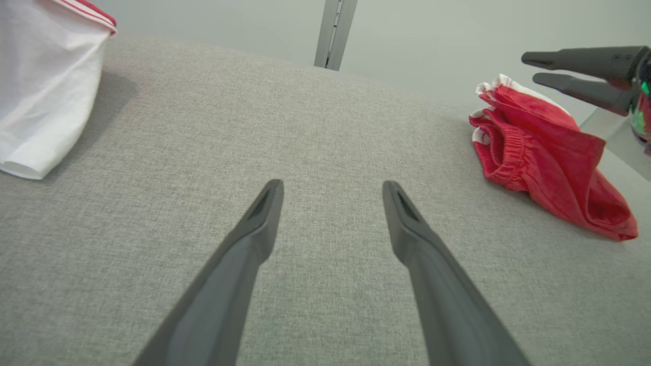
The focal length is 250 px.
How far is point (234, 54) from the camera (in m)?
0.352
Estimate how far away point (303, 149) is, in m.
0.222
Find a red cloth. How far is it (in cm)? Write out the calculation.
Position in the image: (539, 156)
Edge pixels: (538, 203), (578, 128)
Span in pixels = √((578 - 538)² + (203 - 128)²) = 85 px
Physical span ≈ 7.6 cm
Depth = focal length · physical span / span in pixels = 250 · 7.6 / 85 = 22.4 cm
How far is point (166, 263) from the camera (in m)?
0.138
